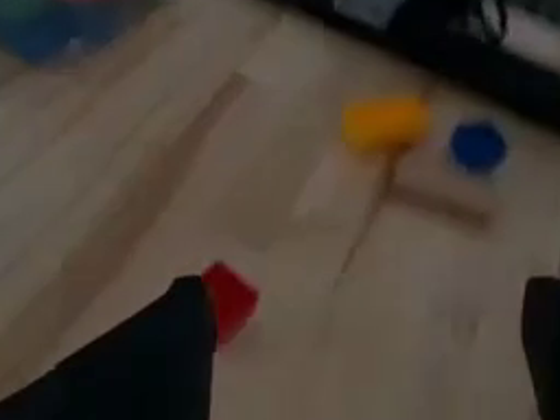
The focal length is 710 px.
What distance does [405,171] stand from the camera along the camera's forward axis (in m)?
0.510

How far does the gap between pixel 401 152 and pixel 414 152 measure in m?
0.012

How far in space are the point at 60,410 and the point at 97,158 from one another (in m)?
0.406

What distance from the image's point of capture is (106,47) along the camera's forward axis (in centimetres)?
53.4

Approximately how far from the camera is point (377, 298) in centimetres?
43.7

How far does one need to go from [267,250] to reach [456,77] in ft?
0.896

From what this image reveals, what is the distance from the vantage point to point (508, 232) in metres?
0.506

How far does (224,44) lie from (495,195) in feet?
0.804

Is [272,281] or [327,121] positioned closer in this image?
[272,281]

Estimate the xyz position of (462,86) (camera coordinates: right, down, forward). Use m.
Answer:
(0.161, -0.109, 0.614)

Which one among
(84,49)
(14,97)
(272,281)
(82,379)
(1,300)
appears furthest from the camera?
(84,49)

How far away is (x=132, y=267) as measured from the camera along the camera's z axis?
40.8cm

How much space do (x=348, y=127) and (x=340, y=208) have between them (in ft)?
0.240

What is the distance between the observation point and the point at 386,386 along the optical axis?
39.6 centimetres

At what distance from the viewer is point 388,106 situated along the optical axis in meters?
0.532

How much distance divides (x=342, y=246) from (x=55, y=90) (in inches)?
8.77

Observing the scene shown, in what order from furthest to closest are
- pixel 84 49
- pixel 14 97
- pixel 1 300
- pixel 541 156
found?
pixel 541 156, pixel 84 49, pixel 14 97, pixel 1 300

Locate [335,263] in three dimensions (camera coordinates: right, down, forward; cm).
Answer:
(3.6, 3.4, 44.8)

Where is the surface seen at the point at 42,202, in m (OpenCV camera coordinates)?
(-0.140, -0.005, 0.424)

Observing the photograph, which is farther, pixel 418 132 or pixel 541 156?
pixel 541 156

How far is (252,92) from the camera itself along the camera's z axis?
541mm

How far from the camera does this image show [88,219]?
42.3cm

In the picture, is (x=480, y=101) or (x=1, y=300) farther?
(x=480, y=101)
